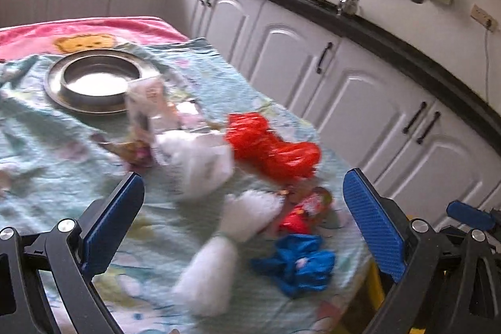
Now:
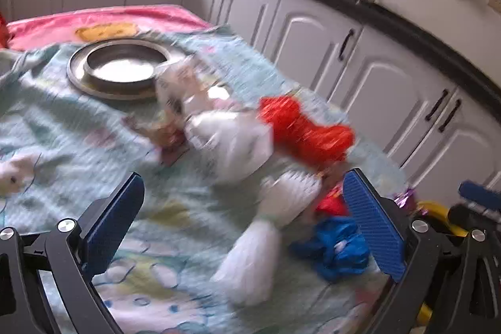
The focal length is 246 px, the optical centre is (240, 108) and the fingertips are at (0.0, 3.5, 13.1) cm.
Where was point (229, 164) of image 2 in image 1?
[189, 182]
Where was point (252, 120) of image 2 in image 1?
[213, 140]
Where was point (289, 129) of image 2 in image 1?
[255, 147]
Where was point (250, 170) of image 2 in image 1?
[211, 188]
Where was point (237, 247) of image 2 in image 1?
[197, 262]
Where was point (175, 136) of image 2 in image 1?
[141, 152]
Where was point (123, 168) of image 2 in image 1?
[93, 182]
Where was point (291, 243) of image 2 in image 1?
[252, 258]
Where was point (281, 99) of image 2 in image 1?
[249, 116]
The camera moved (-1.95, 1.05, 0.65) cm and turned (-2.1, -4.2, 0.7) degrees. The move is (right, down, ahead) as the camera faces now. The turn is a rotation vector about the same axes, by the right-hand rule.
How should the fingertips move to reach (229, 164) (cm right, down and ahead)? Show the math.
In image 1: (189, 182)
Lens distortion: too large to triangulate
Depth ≈ 20.5 cm
Right of the camera = (x - centre x) × depth / focal length = (229 - 240) × 20.5 / 246 = -0.9 cm
Down from the camera = (y - centre y) × depth / focal length = (164 - 108) × 20.5 / 246 = 4.7 cm
From the fingertips = (right, down, depth) - fingertips = (-0.9, 4.7, 20.5) - (0.0, 3.5, 13.1) = (-0.9, 1.2, 7.4) cm
Between the fingers? no
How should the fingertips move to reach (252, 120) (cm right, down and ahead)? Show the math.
In image 1: (213, 140)
Lens distortion: too large to triangulate
Depth ≈ 20.9 cm
Right of the camera = (x - centre x) × depth / focal length = (252 - 240) × 20.9 / 246 = 1.0 cm
Down from the camera = (y - centre y) × depth / focal length = (120 - 108) × 20.9 / 246 = 1.0 cm
From the fingertips = (right, down, depth) - fingertips = (1.0, 1.0, 20.9) - (0.0, 3.5, 13.1) = (1.0, -2.5, 7.8) cm
Between the fingers? no
